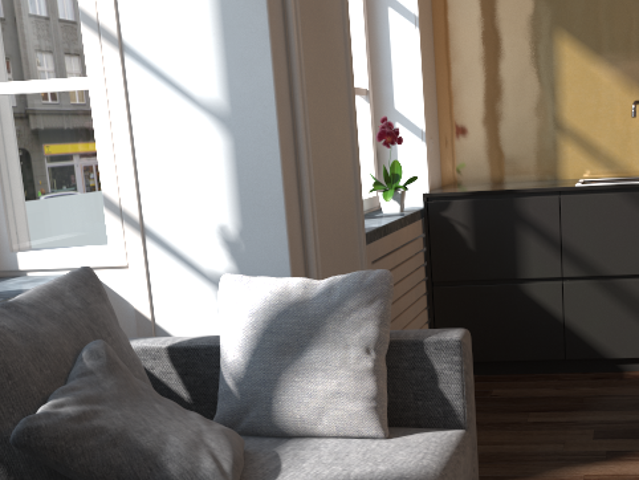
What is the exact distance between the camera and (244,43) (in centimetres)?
353

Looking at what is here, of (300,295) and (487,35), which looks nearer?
(300,295)

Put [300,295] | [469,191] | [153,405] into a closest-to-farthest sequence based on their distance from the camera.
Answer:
1. [153,405]
2. [300,295]
3. [469,191]

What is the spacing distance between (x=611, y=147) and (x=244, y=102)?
9.91 feet

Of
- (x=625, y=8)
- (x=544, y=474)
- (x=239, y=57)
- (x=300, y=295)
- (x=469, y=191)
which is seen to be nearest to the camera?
(x=300, y=295)

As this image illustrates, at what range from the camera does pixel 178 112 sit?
3604mm

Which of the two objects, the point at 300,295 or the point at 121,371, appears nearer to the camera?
the point at 121,371

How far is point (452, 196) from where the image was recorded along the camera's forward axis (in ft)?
18.3

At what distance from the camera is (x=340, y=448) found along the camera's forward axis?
2836 mm

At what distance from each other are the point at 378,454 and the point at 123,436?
624 mm

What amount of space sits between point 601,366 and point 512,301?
0.53 meters

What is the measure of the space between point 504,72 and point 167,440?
404cm

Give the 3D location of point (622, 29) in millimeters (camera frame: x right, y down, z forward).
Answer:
(1523, -1054, 5969)

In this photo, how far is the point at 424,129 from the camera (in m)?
5.80

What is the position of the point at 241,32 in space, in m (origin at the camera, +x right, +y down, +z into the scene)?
(-0.21, -0.58, 3.53)

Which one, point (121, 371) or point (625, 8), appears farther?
point (625, 8)

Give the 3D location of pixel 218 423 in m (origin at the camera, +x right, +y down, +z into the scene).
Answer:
(-0.24, 0.43, 2.79)

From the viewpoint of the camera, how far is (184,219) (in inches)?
143

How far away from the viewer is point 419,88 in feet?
19.0

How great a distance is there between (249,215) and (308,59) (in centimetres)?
61

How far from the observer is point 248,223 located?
358cm

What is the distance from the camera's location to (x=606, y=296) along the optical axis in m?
5.42

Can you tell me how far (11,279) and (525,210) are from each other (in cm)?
260
